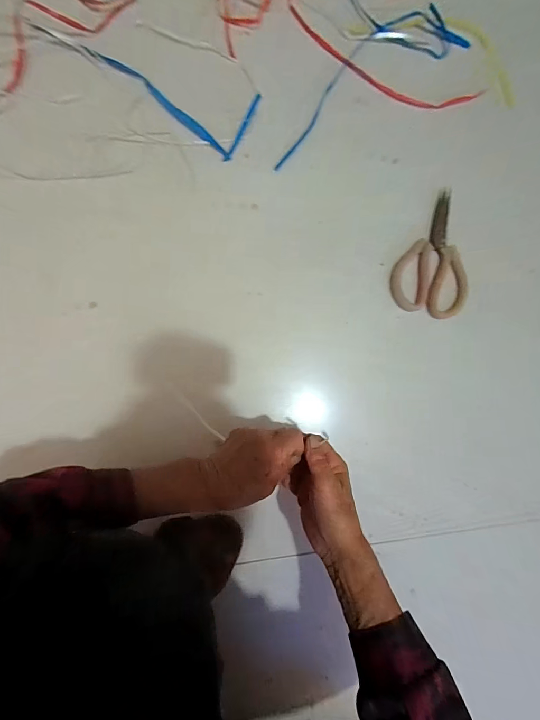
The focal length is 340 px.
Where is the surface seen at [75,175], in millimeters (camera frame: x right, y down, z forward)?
(-281, -266, 492)

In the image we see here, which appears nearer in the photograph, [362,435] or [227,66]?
[362,435]

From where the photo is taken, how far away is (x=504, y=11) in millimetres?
722

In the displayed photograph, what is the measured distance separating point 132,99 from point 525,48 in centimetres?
81.1

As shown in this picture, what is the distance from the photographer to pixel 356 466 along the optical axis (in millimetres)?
480

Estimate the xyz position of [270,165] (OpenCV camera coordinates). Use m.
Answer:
(0.001, -0.292, 0.511)

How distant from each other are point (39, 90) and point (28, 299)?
31.6cm

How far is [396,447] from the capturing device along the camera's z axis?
1.550ft

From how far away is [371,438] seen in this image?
18.79 inches

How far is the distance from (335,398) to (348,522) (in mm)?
197

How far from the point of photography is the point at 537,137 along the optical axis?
73.2 cm

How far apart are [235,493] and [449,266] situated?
44.0 centimetres

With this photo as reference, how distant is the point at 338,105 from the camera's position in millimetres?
534

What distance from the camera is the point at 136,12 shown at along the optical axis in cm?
53.2

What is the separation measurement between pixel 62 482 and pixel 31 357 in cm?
26.1

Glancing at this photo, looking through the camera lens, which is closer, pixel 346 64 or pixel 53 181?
pixel 53 181

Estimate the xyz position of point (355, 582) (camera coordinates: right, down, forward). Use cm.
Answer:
(7.7, 20.1, 30.7)

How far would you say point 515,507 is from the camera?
2.164ft

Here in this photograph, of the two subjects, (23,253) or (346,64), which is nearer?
(23,253)

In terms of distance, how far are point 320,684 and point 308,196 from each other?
659mm

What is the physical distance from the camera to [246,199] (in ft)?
1.659
